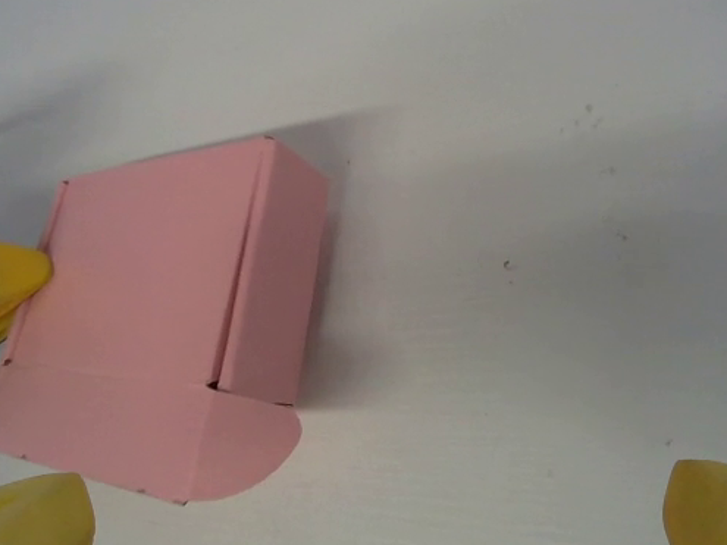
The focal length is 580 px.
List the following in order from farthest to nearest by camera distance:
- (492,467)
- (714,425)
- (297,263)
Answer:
1. (297,263)
2. (492,467)
3. (714,425)

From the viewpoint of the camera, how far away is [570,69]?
9.45 inches

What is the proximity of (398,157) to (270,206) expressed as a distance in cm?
7.3

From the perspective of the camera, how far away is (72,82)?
1.317 ft

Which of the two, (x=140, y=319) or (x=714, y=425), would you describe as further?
(x=140, y=319)

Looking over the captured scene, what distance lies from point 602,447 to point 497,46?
0.176 m

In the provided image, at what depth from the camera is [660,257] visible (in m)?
0.202

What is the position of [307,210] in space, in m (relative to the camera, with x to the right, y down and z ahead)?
(-0.023, -0.025, 0.234)

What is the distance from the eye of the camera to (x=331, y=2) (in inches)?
12.40

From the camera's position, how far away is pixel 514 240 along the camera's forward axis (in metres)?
0.227

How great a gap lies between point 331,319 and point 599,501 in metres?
0.124

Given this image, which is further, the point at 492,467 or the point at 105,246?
the point at 105,246

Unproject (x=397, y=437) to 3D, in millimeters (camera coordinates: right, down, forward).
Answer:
(13, 63, 221)

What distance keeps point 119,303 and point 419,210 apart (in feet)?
0.430

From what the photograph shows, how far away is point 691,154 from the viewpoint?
20.8 centimetres

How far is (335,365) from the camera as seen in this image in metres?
0.242

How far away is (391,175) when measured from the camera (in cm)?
26.1

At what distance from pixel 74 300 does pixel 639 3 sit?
269 millimetres

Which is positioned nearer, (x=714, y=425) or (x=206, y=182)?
(x=714, y=425)

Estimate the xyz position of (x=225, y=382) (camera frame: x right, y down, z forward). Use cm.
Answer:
(-4.6, 3.7, 19.3)

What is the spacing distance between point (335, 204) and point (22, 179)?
25.0 cm

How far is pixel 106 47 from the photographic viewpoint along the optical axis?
397 mm

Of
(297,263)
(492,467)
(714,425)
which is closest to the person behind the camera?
(714,425)
